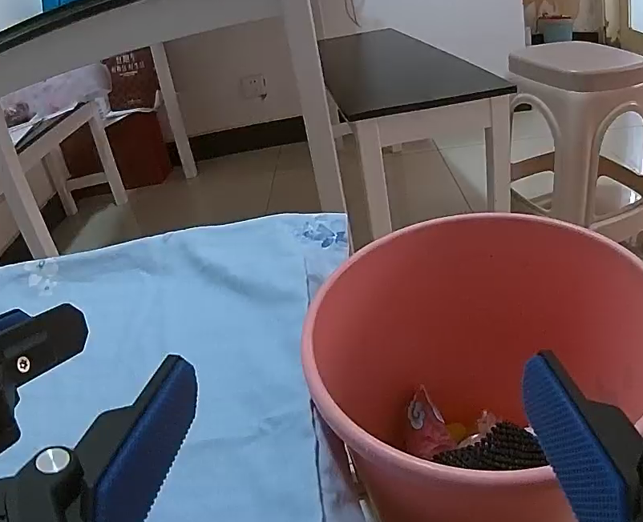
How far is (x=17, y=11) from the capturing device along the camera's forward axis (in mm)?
1496

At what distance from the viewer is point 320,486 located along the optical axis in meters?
0.229

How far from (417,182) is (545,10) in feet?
7.020

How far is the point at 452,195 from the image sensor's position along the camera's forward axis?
1.416 meters

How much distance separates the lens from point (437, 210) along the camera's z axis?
136.5cm

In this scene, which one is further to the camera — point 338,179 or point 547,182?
point 547,182

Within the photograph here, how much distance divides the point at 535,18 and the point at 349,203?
2.256 m

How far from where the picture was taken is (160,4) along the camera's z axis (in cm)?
64.4

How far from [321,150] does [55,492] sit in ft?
2.468

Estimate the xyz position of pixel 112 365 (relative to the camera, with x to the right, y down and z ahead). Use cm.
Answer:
(-15.9, 8.1, 34.7)

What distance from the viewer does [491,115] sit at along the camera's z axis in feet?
2.744

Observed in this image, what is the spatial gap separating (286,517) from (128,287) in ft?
0.907

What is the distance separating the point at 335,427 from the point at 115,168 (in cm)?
178.7

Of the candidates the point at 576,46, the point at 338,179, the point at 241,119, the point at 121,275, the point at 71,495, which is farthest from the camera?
the point at 241,119

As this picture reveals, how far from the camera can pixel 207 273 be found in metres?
0.413

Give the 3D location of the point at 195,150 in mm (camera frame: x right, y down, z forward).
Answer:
(-539, -458, 2008)

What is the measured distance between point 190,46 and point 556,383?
198.5cm

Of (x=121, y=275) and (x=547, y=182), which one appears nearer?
(x=121, y=275)

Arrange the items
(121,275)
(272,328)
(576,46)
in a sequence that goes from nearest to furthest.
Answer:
(272,328) < (121,275) < (576,46)

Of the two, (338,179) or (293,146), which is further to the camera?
(293,146)

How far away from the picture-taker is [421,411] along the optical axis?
1.289 ft

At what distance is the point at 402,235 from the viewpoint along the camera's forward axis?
350 mm

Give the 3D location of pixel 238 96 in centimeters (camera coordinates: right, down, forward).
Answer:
(-34.5, -66.2, 191.1)
